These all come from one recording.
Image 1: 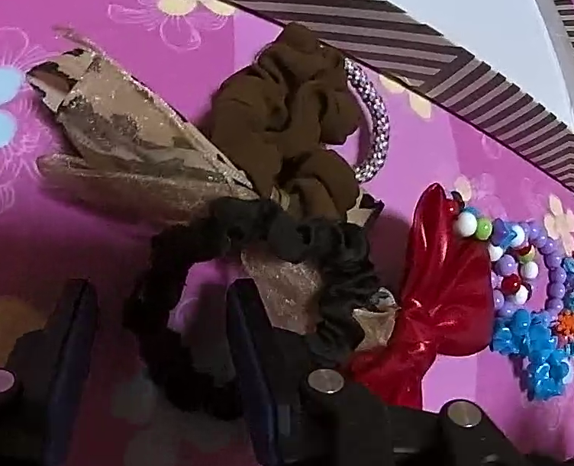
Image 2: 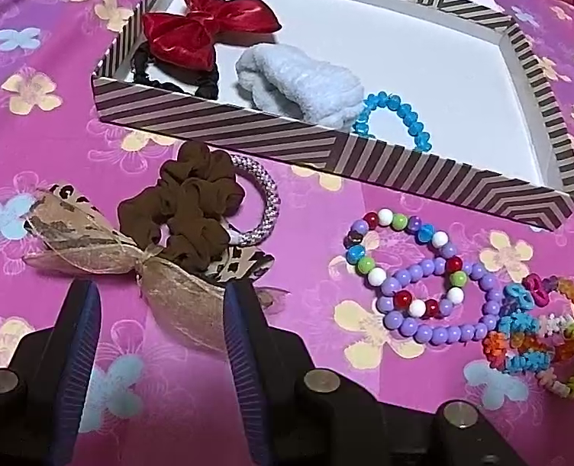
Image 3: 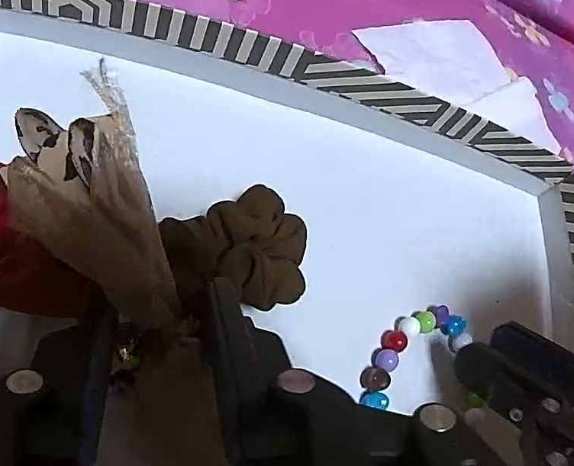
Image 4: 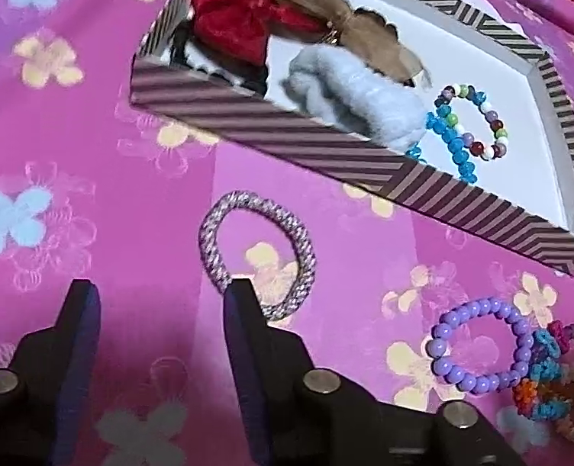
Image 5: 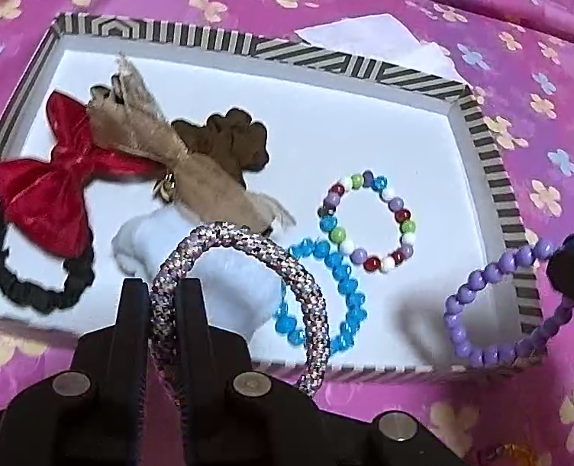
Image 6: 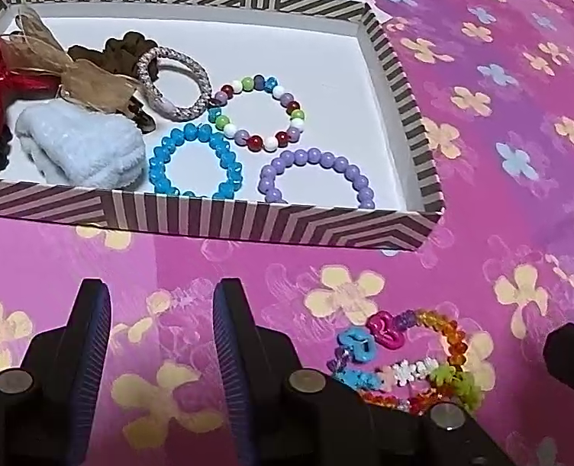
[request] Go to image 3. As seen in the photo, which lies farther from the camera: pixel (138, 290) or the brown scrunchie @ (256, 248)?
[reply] The brown scrunchie @ (256, 248).
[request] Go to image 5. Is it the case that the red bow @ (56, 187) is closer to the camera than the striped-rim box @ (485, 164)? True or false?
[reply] True.
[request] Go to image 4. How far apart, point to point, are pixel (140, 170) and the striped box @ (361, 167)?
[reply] Around 11.4cm.
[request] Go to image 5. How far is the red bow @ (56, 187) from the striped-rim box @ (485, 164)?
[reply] Around 29.3cm.
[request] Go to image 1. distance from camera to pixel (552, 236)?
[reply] Around 24.5cm.
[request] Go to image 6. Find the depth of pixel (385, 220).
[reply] Around 24.3cm.
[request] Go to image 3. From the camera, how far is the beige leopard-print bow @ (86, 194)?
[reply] Around 10.5cm.
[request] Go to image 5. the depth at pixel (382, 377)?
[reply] Around 23.0cm.
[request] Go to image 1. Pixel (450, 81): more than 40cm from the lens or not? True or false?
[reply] False.
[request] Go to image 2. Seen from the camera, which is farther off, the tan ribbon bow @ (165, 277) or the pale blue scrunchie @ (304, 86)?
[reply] The pale blue scrunchie.
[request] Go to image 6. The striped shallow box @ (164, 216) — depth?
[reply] Around 23.3cm.
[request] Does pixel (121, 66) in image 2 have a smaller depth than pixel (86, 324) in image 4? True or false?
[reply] False.
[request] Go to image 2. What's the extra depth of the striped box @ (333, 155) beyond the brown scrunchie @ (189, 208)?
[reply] Around 4.4cm.
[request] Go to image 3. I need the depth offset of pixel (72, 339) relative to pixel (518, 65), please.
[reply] Around -24.7cm.
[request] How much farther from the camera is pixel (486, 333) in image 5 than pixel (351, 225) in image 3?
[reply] 7.9cm.
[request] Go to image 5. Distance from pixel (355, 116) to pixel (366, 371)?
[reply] Around 20.2cm.
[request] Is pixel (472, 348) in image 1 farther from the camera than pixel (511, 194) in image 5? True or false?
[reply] False.
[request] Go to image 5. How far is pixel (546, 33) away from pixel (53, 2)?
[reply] Around 64.9cm.
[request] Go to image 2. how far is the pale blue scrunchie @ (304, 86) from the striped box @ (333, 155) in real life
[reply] Around 4.3cm.
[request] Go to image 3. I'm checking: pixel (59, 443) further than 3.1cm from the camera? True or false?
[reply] True.
